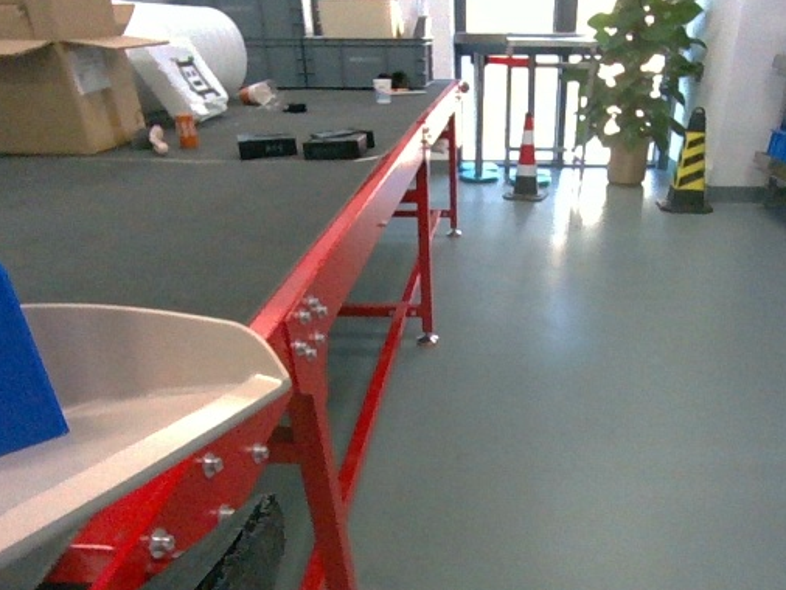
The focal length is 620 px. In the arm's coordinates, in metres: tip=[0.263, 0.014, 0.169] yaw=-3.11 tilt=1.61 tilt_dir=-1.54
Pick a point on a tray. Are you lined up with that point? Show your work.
Tray: at (125, 412)
Where the gripper would land if lowered straight down: below the picture
Error right in the picture ≈ -0.181 m
Error up in the picture ≈ 0.173 m
Picture right, in the arm's axes = (cos(yaw), sin(yaw)) = (cos(-3.11), sin(-3.11)) = (-1.000, -0.032)
Picture up, in the arm's axes = (-sin(yaw), cos(yaw)) = (0.032, -1.000)
Move = error right * picture right + error up * picture up = -0.181 * (-1.000, -0.032) + 0.173 * (0.032, -1.000) = (0.187, -0.167) m
Goal = tip + move = (0.263, 0.014) + (0.187, -0.167) = (0.450, -0.153) m
Length of the move = sqrt(0.187^2 + (-0.167)^2) = 0.251 m
Lined up (within 0.02 m)? 0.251 >= 0.02, so no
